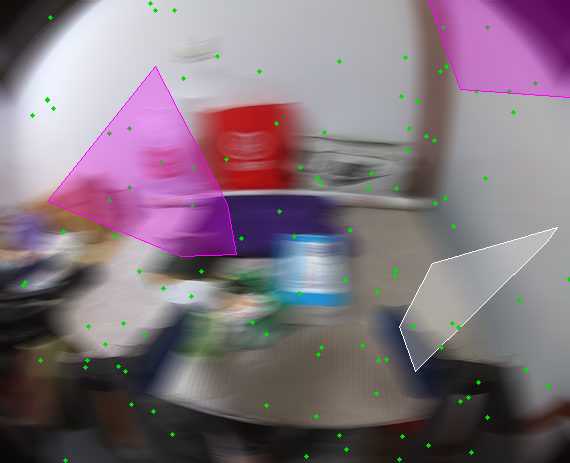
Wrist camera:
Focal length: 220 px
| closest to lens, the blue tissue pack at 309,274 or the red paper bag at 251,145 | the blue tissue pack |
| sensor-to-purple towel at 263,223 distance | 538 mm |
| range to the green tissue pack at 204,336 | 260 mm |
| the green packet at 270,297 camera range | 300 mm |
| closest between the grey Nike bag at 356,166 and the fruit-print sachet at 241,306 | the fruit-print sachet |
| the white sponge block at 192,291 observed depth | 274 mm |
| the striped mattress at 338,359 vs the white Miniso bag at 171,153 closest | the striped mattress |
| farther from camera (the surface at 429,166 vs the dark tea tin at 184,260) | the surface at 429,166 |
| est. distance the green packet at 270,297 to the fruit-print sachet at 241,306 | 44 mm |
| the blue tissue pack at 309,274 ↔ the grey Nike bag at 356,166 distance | 391 mm |
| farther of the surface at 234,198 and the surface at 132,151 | the surface at 132,151 |
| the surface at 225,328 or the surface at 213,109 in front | the surface at 225,328 |
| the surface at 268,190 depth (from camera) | 611 mm |
